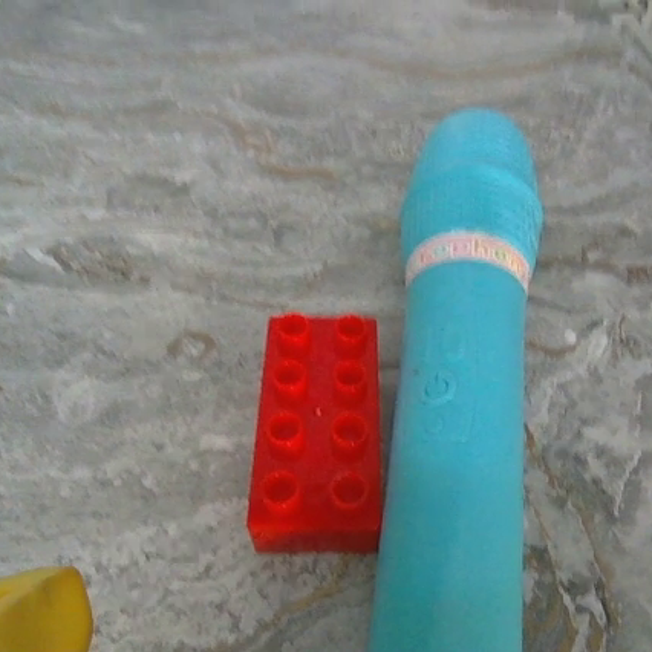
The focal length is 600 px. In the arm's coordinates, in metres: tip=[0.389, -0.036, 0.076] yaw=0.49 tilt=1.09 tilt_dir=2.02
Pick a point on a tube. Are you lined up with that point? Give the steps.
Tube: at (461, 398)
Where the gripper would land if it went straight down: (374, 645)
Gap right in the image ~ 0.021 m
Gap up in the image ~ 0.051 m
Image right, in the arm's axes = (cos(yaw), sin(yaw)) = (cos(0.49), sin(0.49)) = (0.882, 0.471)
Image up, in the arm's axes = (-sin(yaw), cos(yaw)) = (-0.471, 0.882)
Move = gap right * image right + gap up * image up = 0.021 * (0.882, 0.471) + 0.051 * (-0.471, 0.882) = (-0.005, 0.055) m
Target = tip + move = (0.389, -0.036) + (-0.005, 0.055) = (0.384, 0.019) m
Length of the move = sqrt((-0.005)**2 + 0.055**2) = 0.055 m
Lined up (within 0.02 m)? 0.055 >= 0.02, so no
